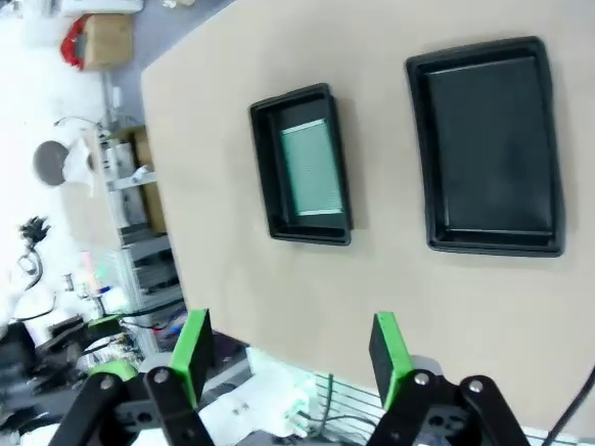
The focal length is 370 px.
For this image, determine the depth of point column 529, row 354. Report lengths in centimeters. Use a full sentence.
Point column 529, row 354 lies at roughly 32.4 centimetres from the camera.
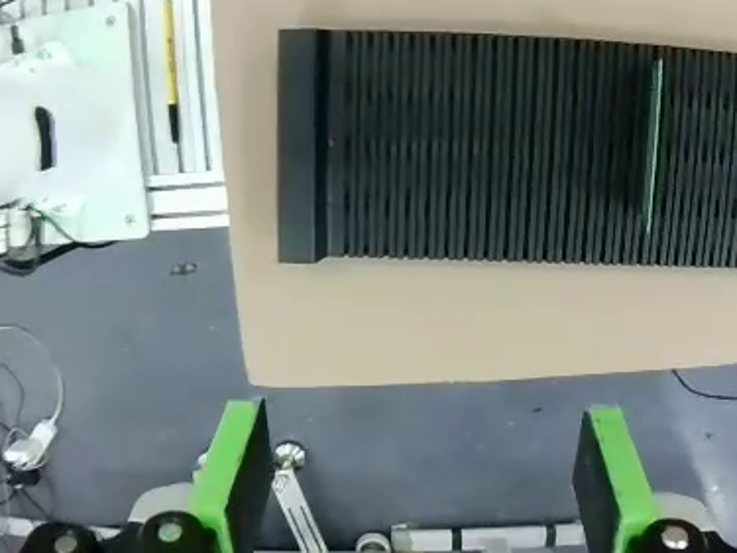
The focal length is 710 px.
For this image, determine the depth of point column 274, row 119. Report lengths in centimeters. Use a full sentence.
Point column 274, row 119 lies at roughly 55.7 centimetres from the camera.
